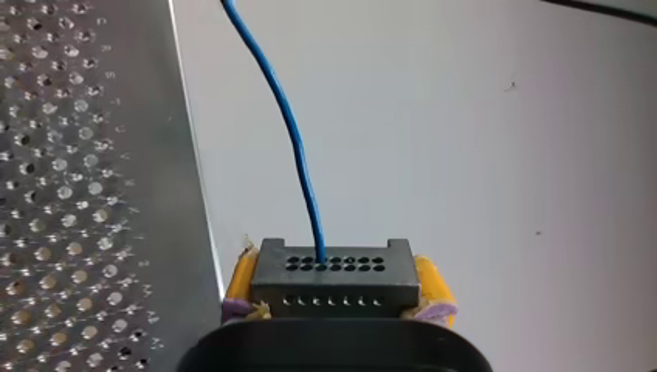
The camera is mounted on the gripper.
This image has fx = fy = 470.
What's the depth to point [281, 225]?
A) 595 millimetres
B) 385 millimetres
B
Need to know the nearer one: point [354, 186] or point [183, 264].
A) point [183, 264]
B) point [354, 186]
A
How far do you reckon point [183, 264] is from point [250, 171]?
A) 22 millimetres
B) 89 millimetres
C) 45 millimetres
B
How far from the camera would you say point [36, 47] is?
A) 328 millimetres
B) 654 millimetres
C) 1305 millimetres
A
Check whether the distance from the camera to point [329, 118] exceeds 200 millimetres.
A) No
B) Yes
B
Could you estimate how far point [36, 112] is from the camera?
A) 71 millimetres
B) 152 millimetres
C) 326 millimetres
C
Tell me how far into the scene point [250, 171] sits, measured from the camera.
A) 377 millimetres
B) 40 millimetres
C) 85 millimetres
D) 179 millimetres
A
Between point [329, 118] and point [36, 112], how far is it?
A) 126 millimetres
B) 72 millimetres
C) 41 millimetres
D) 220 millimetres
D
